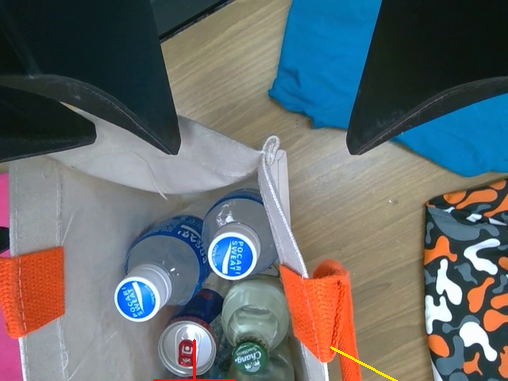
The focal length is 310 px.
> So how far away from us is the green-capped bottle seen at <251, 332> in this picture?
240 millimeters
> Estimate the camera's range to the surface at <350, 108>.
356 millimeters
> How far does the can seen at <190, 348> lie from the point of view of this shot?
269 millimeters
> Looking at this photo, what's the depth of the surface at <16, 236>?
151 millimeters
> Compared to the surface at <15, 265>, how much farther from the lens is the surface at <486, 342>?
226 millimeters
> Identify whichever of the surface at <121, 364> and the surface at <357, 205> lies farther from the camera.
The surface at <357, 205>
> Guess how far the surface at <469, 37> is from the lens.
67 millimeters
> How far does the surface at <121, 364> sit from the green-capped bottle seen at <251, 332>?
103 millimeters
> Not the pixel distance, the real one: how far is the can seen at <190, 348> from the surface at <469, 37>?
285 millimeters
